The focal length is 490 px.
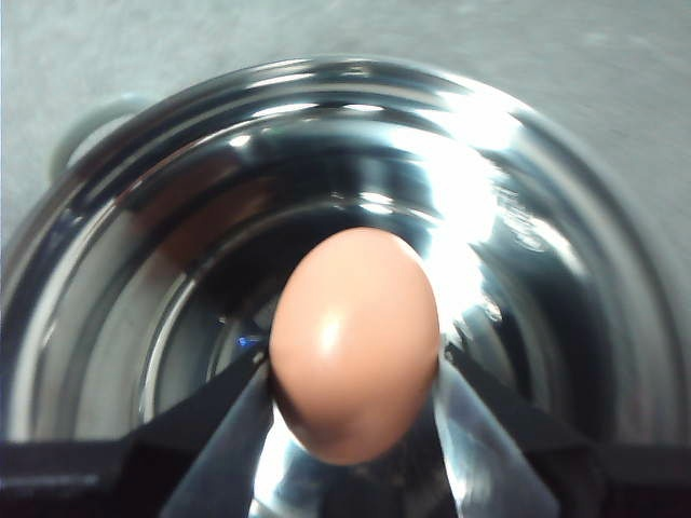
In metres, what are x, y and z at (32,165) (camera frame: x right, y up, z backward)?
(-0.239, 0.068, -0.364)

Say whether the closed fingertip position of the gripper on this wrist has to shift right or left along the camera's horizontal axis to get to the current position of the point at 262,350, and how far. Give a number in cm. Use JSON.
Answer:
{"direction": "left", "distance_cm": 2.2}

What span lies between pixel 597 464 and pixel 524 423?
1.10 inches

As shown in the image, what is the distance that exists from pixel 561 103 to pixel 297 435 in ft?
1.07

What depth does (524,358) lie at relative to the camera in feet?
0.66

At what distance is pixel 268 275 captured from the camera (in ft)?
0.83

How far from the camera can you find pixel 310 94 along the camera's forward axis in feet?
0.65

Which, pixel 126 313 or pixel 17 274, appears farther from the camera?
pixel 126 313

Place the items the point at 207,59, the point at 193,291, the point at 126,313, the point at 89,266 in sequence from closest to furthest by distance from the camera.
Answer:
the point at 89,266
the point at 126,313
the point at 193,291
the point at 207,59

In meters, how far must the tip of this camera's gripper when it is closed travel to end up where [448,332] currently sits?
0.10

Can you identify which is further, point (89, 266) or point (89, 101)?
point (89, 101)

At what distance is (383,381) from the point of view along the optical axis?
0.334ft

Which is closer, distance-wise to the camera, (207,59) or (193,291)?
(193,291)

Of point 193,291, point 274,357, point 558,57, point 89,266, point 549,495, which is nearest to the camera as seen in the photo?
point 549,495

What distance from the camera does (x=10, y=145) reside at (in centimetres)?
37.4

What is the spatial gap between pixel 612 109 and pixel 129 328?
33.7 centimetres

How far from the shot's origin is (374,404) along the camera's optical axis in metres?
0.10

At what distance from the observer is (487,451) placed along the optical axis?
3.66 inches

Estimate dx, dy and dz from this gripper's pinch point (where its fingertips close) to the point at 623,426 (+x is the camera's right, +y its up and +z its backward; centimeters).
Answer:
(8.4, -2.7, -1.9)

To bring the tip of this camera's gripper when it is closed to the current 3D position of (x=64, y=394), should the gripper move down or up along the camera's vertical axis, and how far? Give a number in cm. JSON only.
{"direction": "down", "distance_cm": 2.4}

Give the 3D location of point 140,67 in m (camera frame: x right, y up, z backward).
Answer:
(-0.172, 0.154, -0.396)

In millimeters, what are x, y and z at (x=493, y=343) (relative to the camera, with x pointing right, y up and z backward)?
(62, -38, -215)

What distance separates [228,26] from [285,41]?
53 millimetres

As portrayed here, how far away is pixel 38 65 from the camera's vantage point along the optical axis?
0.41 m

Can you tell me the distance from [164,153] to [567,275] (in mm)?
163

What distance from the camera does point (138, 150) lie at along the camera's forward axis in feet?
0.65

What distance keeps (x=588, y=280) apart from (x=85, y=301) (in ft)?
0.62
